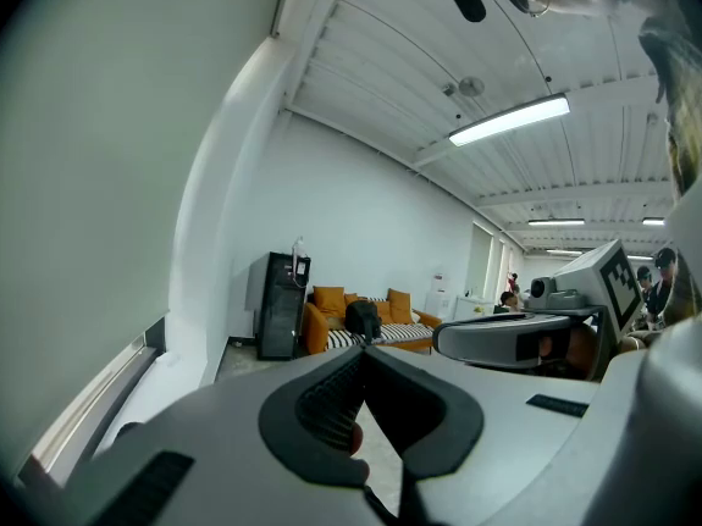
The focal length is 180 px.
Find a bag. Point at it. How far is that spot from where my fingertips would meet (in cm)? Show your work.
Where the fingertips would meet: at (370, 341), depth ≈ 11.0 cm
Bag: at (360, 319), depth ≈ 167.8 cm
Forward = object depth - fingertip depth = 167.8 - 11.0 = 156.8 cm
Right of the fingertips ≈ 1.7 cm
Down from the fingertips ≈ 52.9 cm
Distance = sqrt(forward^2 + right^2 + down^2) = sqrt(156.8^2 + 1.7^2 + 52.9^2) = 165.5 cm
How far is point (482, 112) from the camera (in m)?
1.381
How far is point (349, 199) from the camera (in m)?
2.169
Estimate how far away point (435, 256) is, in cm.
292.6
